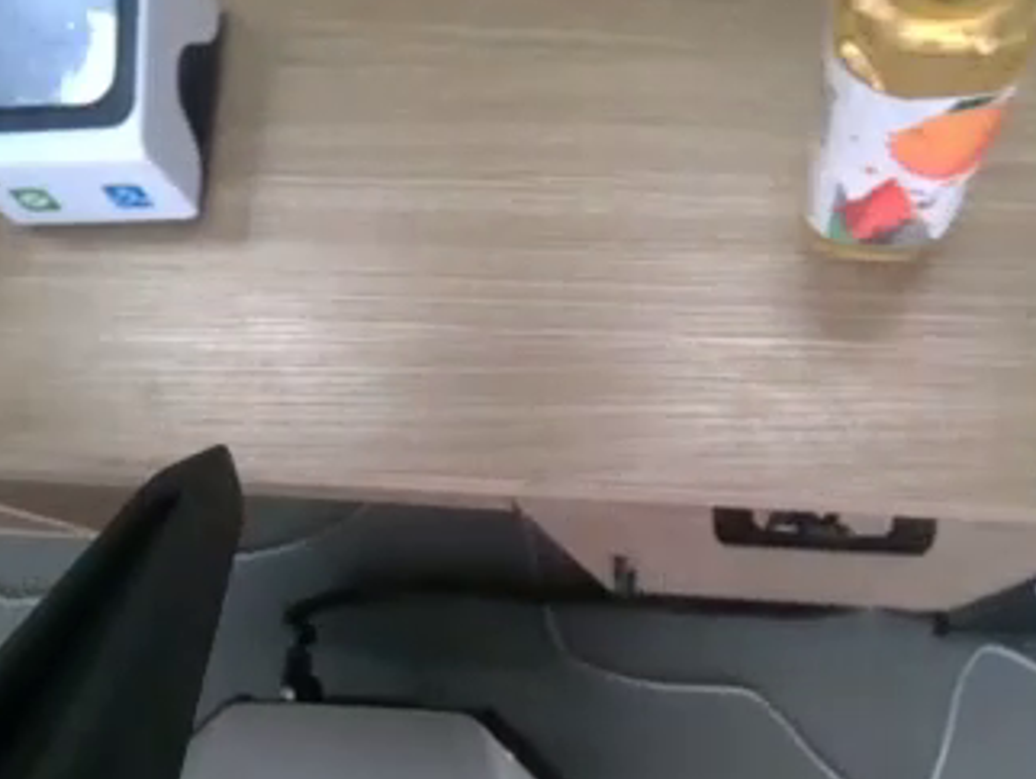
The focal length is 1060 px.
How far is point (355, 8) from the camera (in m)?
0.49
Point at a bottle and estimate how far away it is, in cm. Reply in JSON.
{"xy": [937, 14], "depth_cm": 28.7}
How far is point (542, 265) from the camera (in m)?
0.45
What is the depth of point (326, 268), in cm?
46.5
